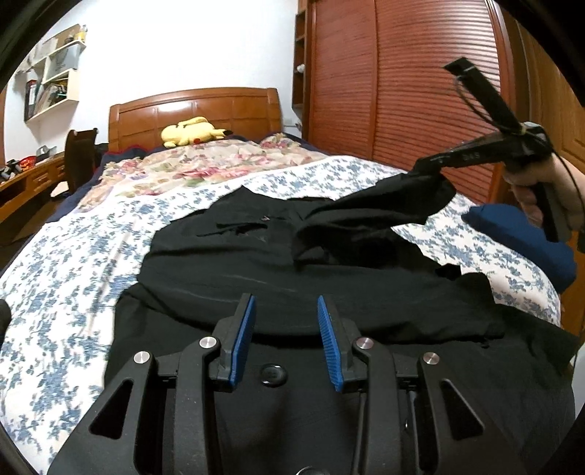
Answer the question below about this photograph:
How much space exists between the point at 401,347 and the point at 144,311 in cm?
27.0

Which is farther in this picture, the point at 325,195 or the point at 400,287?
the point at 325,195

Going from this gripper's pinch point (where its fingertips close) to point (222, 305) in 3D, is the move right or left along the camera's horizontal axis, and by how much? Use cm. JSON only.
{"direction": "left", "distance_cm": 6.4}

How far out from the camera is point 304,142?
1422mm

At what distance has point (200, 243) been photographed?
0.320 m

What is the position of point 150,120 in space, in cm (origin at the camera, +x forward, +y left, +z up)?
(125.8, 100.9, 92.4)

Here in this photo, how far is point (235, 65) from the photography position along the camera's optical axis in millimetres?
1379

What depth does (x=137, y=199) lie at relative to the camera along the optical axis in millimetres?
558

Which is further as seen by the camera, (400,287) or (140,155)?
(140,155)

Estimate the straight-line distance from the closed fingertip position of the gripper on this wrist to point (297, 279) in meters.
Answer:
0.148

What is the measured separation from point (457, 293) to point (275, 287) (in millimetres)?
226

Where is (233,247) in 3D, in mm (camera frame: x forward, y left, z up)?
(320, 77, -4)

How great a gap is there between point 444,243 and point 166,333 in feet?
1.588

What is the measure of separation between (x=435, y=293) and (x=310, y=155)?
954mm

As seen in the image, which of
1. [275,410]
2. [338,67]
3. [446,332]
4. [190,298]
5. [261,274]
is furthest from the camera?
[338,67]

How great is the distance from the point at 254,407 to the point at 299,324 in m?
0.093

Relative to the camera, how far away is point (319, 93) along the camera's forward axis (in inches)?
49.90

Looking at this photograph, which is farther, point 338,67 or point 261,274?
point 338,67

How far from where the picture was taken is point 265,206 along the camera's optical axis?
0.458 m

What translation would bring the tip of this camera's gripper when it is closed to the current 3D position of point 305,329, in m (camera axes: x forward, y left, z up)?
(0.070, -0.017, -0.045)

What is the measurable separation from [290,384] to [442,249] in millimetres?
379

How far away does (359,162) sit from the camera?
0.750m

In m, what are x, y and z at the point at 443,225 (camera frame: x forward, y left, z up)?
(0.430, -0.364, 0.045)

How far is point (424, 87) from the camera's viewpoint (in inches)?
24.12

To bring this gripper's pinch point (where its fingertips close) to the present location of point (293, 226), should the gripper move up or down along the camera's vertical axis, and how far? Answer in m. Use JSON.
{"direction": "up", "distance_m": 0.066}

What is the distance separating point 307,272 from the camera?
0.283 m

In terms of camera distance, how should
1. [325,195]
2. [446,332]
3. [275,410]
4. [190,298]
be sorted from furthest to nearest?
[325,195], [190,298], [446,332], [275,410]
